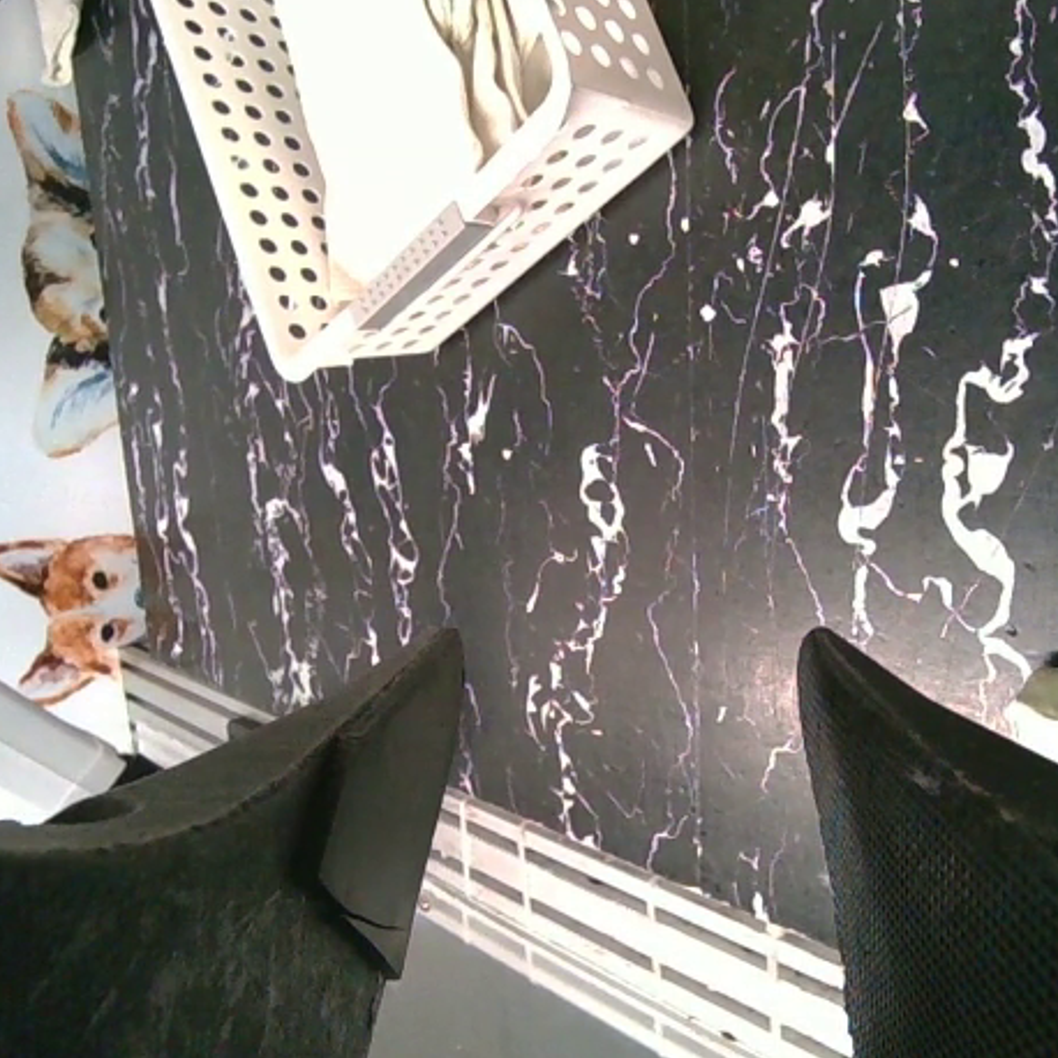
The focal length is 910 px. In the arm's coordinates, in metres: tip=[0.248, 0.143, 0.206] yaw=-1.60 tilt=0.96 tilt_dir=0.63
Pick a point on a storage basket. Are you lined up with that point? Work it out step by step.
Storage basket: pixel (611, 114)
Spot straight below the gripper: (1024, 518)
Offset right in the image: about -0.125 m
Offset up in the image: about 0.132 m
Image right, in the arm's axes = (cos(yaw), sin(yaw)) = (cos(-1.60), sin(-1.60)) = (-0.029, -1.000)
Image up, in the arm's axes = (-sin(yaw), cos(yaw)) = (1.000, -0.029)
Move = offset right * image right + offset up * image up = -0.125 * (-0.029, -1.000) + 0.132 * (1.000, -0.029) = (0.136, 0.121) m
New position = tip + move = (0.248, 0.143) + (0.136, 0.121) = (0.384, 0.264) m
Distance to move = sqrt(0.136^2 + 0.121^2) = 0.182 m
Lined up (within 0.02 m)? 0.182 >= 0.02, so no
